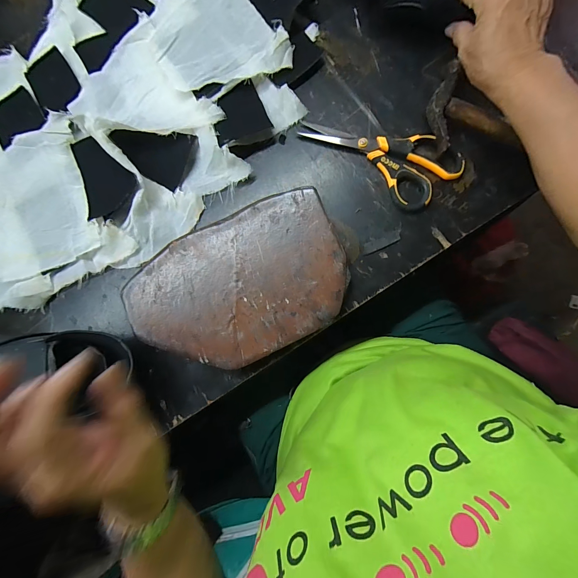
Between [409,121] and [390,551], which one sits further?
[409,121]

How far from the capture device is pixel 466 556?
0.497 ft

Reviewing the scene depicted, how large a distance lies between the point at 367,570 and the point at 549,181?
1.169 feet

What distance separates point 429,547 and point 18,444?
0.791 ft

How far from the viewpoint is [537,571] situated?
0.130 m

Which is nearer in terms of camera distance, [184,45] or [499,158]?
[499,158]

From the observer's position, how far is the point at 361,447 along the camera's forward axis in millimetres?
246

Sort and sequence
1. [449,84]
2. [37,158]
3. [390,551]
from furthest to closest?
[37,158] → [449,84] → [390,551]

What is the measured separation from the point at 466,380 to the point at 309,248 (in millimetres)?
215

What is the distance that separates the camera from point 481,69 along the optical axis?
0.305 meters

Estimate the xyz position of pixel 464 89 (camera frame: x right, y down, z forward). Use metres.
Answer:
(0.207, -0.235, 0.343)

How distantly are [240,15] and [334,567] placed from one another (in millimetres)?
576

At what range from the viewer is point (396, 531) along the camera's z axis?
0.182 m

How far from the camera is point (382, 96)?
376mm

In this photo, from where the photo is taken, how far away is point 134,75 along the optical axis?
0.389m

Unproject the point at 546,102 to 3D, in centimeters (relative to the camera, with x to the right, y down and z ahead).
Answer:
(24.0, -17.4, 27.1)

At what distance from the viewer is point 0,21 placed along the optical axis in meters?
0.429

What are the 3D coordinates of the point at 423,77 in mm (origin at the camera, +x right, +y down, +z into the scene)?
(172, -271, 372)

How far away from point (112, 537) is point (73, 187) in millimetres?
393

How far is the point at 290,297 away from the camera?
345 mm

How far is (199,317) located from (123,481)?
180 millimetres

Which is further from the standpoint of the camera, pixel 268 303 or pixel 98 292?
pixel 98 292

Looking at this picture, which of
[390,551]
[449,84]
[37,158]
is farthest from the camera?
[37,158]
